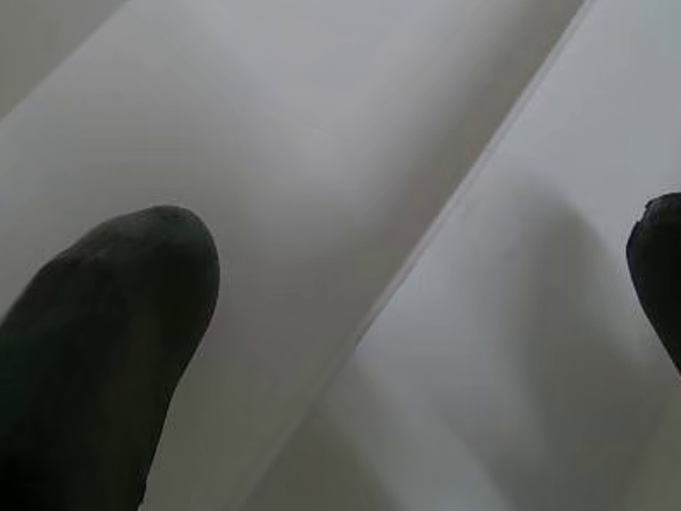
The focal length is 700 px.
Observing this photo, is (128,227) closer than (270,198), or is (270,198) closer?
(128,227)

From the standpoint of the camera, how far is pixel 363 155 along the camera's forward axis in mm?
131

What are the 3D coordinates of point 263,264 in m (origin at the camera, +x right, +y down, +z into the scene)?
(-0.013, 0.001, 0.120)

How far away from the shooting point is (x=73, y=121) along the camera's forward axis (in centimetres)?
12.8

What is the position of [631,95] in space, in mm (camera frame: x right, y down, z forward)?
(57, -31, 134)

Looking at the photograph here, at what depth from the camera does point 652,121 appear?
132 mm

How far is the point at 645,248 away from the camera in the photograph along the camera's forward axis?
0.094 m

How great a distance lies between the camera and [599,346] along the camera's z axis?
11.1cm

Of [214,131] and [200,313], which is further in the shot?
[214,131]

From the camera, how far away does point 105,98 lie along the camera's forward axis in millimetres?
131

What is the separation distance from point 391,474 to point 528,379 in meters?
0.026

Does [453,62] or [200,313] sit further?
[453,62]

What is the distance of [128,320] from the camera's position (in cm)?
7.3

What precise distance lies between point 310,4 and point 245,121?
0.108 ft

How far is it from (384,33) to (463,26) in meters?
0.018

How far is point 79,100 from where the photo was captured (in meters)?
0.130

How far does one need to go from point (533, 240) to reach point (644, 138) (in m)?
0.034

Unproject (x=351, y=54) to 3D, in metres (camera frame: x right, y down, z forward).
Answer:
(0.002, -0.041, 0.141)

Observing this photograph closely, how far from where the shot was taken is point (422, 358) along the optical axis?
0.107m
